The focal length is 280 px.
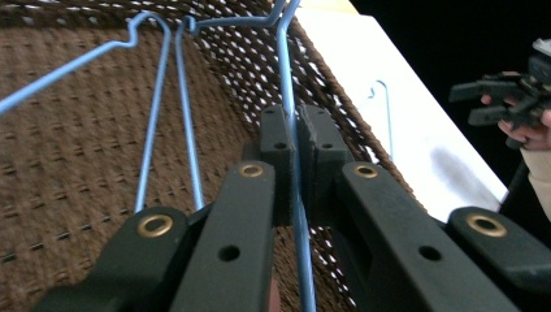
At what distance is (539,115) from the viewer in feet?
1.239

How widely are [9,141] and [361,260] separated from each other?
22.8 cm

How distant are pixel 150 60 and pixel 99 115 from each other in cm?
8.1

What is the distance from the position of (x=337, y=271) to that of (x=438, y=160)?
1.195 ft

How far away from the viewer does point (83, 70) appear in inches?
9.12

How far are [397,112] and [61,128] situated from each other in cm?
49.0

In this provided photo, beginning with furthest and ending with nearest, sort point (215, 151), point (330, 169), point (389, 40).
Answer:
point (389, 40) → point (215, 151) → point (330, 169)

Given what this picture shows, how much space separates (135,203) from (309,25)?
0.423 metres

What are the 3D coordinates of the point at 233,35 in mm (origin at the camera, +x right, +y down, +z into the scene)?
(-41, -116, 271)

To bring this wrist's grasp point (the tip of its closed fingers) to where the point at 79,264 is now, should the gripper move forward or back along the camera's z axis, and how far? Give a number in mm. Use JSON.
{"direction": "forward", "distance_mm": 65}

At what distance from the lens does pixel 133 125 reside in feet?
0.761

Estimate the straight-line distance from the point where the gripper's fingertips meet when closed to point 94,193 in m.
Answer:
0.159

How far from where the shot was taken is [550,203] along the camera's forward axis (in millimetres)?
470

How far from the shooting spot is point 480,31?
106.5 cm

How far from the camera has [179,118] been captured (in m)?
0.259

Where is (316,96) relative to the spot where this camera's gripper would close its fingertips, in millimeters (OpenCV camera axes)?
(27, -41, 111)

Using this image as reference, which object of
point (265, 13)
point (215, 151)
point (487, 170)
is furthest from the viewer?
point (487, 170)

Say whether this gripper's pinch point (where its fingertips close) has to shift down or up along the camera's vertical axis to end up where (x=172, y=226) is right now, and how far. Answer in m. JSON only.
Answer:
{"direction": "down", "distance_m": 0.020}

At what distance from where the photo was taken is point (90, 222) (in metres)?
0.185

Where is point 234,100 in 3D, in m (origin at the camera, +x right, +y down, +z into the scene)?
(-0.043, -0.059, 0.299)

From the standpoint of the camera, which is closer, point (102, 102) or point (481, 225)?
point (481, 225)

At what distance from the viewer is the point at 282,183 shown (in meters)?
0.089

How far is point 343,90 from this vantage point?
205 millimetres

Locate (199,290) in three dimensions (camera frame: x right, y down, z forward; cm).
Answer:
(-1.2, 2.2, 4.5)

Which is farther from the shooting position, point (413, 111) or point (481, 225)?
point (413, 111)

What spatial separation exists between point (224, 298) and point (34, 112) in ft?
0.756

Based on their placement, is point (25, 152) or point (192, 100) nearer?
point (25, 152)
